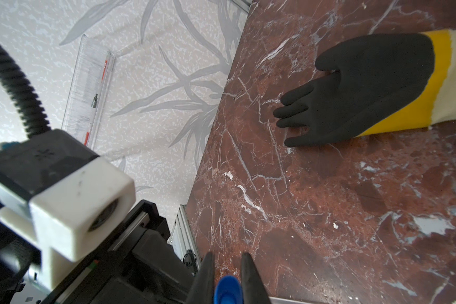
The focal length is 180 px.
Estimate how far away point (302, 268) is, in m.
0.231
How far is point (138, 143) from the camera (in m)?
0.604
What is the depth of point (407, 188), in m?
0.163
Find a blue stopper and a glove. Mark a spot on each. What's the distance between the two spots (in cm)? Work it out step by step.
Blue stopper: at (228, 298), depth: about 7.3 cm
Glove: at (392, 71), depth: about 17.7 cm
Difference in the image plane: about 21.4 cm
Depth difference = 17.7 - 7.3 = 10.4 cm
Total distance = sqrt(difference in the image plane^2 + depth difference^2) = sqrt(21.4^2 + 10.4^2) = 23.8 cm
